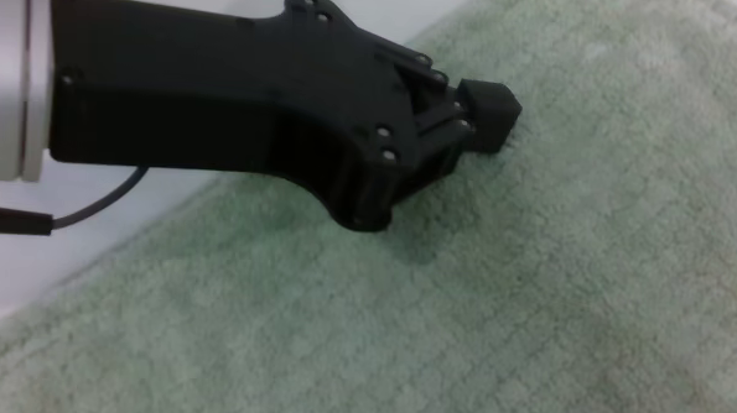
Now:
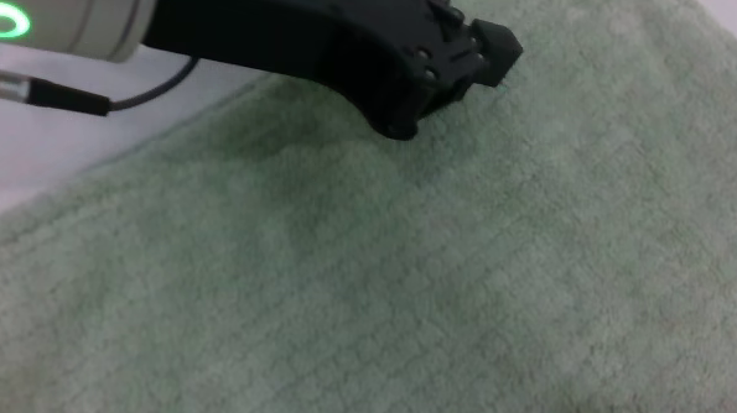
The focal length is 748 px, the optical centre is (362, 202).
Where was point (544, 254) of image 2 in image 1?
[571, 354]
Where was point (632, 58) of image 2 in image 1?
[670, 96]
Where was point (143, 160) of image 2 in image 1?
[98, 277]
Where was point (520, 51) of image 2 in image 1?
[519, 109]
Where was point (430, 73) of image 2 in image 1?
[389, 154]
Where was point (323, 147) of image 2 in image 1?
[300, 242]
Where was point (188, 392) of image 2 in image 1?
out of view
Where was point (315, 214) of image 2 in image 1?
[290, 324]
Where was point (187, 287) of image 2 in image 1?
out of view
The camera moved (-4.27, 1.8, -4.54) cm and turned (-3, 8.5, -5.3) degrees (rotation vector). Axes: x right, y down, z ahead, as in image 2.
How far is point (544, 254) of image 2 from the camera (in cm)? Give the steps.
Same point in image 1: (571, 354)
Lens distortion: small
Corrected for the turn = (571, 354) rotated by (3, -8.5, 5.3) degrees = (442, 323)
Disparity in x = 442 − 544 = -102 px
Pixels from centre = 442 − 362 = 80 px
Depth = (focal length × move right − pixels from centre × move ahead) ÷ disparity = (748 × (-4.27) − 80 × (-4.54)) ÷ (-102) = (-3193.96 − (-363.2)) ÷ (-102) = -2830.76 ÷ (-102) = 27.8 cm
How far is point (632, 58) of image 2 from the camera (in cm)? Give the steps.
Same point in image 1: (670, 96)
Lens distortion: small
Corrected for the turn = (670, 96) rotated by (3, -8.5, 5.3) degrees = (558, 85)
Disparity in x = 558 − 632 = -74 px
Pixels from centre = 558 − 362 = 196 px
Depth = (focal length × move right − pixels from centre × move ahead) ÷ disparity = (748 × (-4.27) − 196 × (-4.54)) ÷ (-74) = (-3193.96 − (-889.84)) ÷ (-74) = -2304.12 ÷ (-74) = 31.1 cm
